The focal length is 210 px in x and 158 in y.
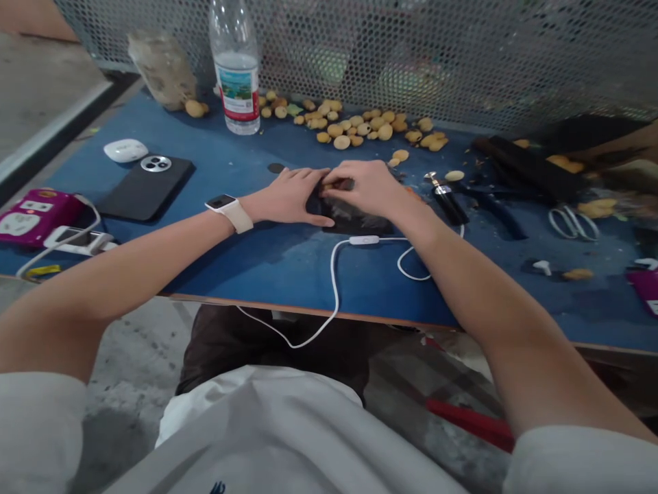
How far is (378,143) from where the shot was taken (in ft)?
1.57

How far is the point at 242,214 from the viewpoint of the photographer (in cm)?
23.8

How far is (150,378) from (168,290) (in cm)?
102.9

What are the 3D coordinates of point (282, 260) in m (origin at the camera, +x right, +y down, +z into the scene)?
(-0.068, 0.025, 0.294)

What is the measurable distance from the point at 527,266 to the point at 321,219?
35.5 cm

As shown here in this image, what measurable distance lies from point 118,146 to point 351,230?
408 millimetres

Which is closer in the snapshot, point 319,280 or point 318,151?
point 319,280

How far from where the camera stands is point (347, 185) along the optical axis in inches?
14.51

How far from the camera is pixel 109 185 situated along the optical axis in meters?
0.27

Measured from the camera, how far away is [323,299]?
11.26 inches

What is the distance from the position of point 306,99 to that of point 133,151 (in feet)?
1.26

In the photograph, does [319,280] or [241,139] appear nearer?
[319,280]

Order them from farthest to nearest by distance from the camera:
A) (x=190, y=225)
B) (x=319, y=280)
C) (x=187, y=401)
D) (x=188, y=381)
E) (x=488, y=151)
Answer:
(x=488, y=151) → (x=188, y=381) → (x=187, y=401) → (x=319, y=280) → (x=190, y=225)

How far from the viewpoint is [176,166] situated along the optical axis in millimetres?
314

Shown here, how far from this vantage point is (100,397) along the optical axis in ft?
2.31

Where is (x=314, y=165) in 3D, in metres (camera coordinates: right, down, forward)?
(-0.031, -0.202, 0.404)

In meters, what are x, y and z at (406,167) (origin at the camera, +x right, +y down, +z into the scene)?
(0.147, -0.207, 0.461)

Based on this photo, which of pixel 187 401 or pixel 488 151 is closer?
pixel 187 401

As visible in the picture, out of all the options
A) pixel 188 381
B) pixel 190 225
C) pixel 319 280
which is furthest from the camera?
pixel 188 381

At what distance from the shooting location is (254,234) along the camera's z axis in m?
0.30

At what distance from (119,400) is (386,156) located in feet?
4.80

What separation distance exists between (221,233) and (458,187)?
1.471 feet

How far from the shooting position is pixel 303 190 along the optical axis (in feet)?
0.99
